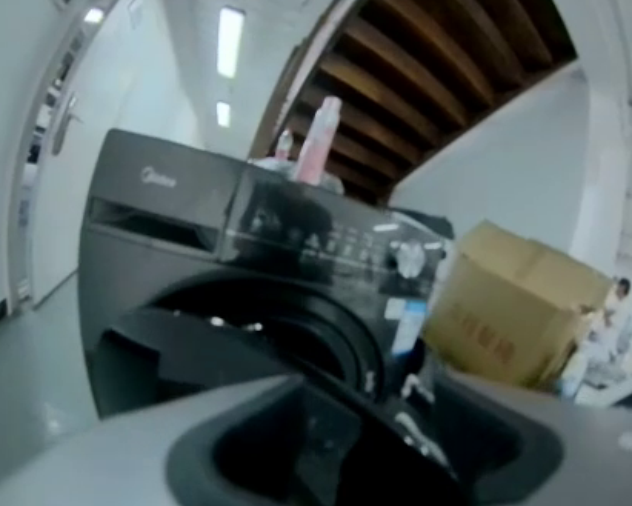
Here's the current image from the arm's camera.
**Question:** Please report the distance between the lens and the dark front-loading washing machine @ (172, 231).
**Answer:** 27.8 cm.

**Question:** Which object lies further away from the lens, the pink bottle @ (320, 143) or the spot at (494, 211)?
**Answer:** The spot at (494, 211).

**Question:** How far away does the spot at (274, 211) sit from the point where this was shot?
**Answer:** 30.2 cm.

**Question:** What's the camera depth reading for the spot at (545, 108)?
**Answer:** 94.5 cm.

**Question:** If I'm looking through this camera, how far away is the spot at (348, 211)?
**Answer:** 32.9 cm.

**Question:** How far is the spot at (156, 268) from me, looking through this camera?
**Answer:** 28.0 cm.

**Question:** What distance separates the spot at (279, 59) from the camera?
**Answer:** 208.2 cm.

